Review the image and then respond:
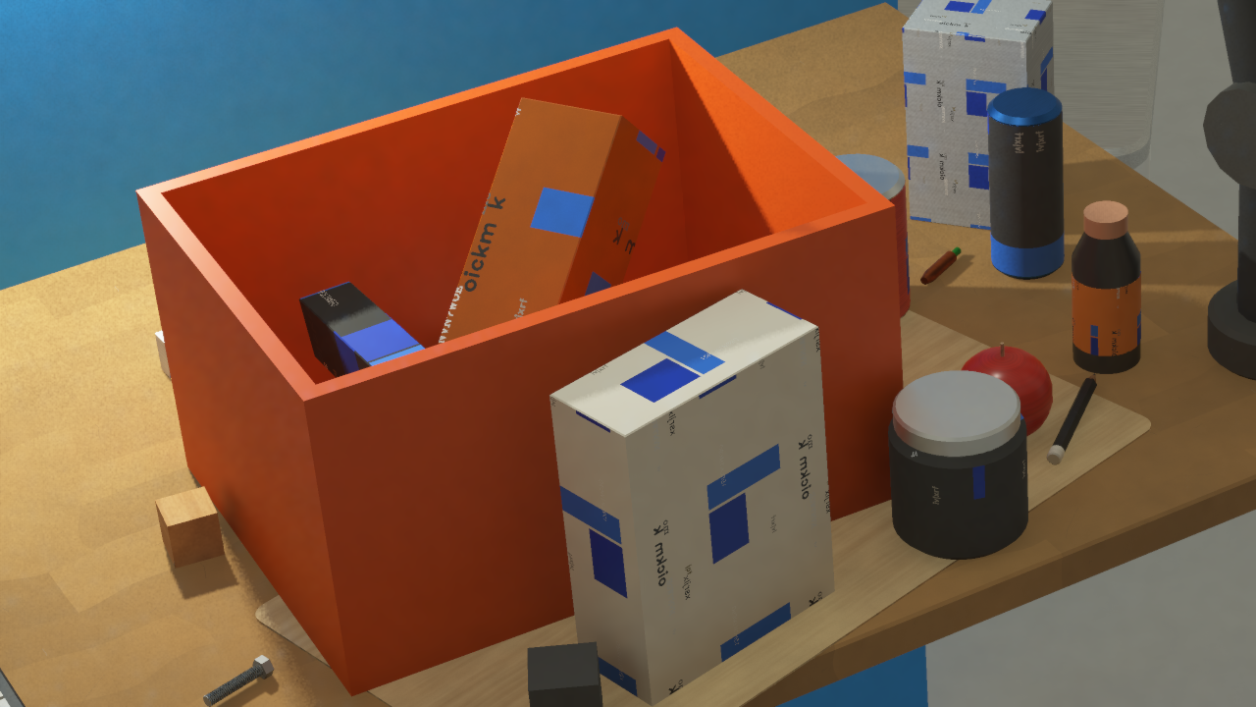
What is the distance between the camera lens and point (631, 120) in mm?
2296

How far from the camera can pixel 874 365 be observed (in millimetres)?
2113

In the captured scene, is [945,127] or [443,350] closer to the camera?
[443,350]

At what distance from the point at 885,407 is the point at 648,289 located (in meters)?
0.216

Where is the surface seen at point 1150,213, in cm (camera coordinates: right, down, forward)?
(39.0, -10.4, 245.9)

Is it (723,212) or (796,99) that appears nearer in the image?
(723,212)

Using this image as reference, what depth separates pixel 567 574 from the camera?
2077 mm

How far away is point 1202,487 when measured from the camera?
215.8 centimetres

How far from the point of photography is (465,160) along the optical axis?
2.249 meters

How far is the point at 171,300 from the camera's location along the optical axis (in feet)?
7.098

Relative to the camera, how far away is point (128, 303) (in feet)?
8.109

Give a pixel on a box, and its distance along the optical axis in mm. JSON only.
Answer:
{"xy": [696, 493], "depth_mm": 1965}

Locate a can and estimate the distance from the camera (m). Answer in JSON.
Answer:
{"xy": [1025, 183], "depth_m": 2.346}

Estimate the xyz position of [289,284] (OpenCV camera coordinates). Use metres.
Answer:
(-0.229, -0.047, 2.231)

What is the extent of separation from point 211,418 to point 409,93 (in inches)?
20.27

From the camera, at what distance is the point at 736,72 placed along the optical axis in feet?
8.874

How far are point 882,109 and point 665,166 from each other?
0.356 meters

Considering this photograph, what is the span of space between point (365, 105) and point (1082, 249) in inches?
24.86
